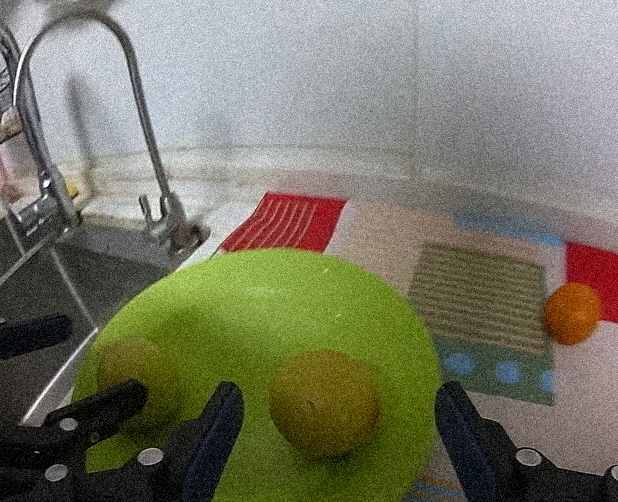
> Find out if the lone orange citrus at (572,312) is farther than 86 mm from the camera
Yes
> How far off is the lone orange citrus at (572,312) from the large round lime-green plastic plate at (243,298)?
It comes to 223 mm.
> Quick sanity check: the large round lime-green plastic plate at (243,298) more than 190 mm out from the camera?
Yes
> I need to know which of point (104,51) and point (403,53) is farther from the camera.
My answer is point (104,51).
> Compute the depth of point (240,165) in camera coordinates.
Its depth is about 379 mm.
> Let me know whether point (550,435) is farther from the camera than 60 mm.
Yes
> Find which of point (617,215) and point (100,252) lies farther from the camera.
I think point (100,252).
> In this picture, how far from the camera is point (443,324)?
Roughly 214 mm from the viewpoint.
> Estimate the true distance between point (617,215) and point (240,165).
My estimate is 389 mm.
